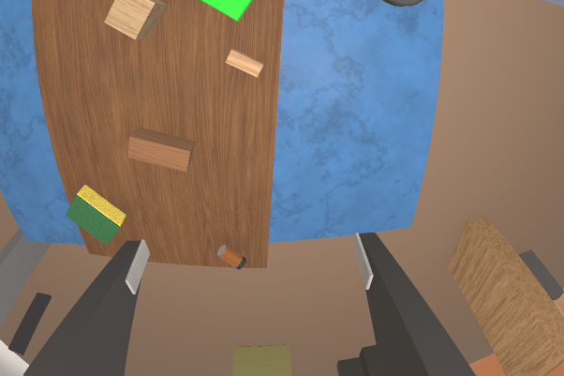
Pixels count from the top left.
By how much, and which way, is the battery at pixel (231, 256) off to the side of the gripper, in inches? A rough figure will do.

left: 2in

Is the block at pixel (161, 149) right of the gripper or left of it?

left

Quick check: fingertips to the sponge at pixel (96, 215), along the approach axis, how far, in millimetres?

~258mm

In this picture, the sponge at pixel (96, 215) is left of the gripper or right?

left

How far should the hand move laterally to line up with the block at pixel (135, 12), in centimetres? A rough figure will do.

left: 14cm

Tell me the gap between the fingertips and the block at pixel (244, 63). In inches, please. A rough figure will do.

~12in

